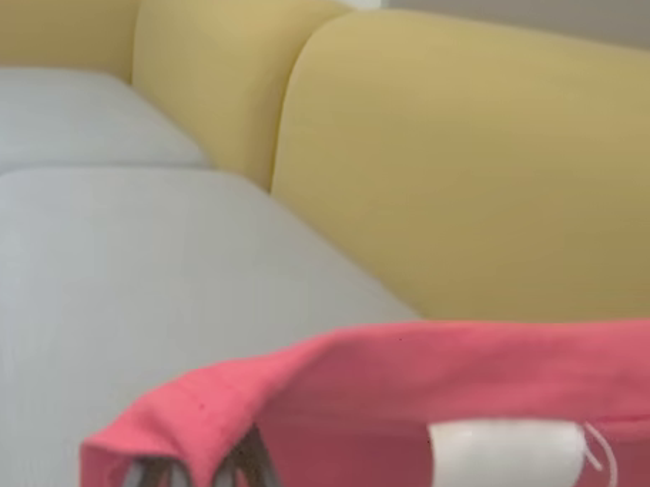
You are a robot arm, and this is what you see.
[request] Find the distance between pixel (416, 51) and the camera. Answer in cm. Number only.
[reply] 114.5
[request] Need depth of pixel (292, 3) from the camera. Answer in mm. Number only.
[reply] 1576
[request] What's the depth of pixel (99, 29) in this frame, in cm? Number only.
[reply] 244.8
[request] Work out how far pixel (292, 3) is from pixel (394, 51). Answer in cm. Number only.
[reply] 47.2
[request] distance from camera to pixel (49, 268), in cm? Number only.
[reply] 87.2
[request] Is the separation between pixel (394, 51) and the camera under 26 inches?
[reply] No.
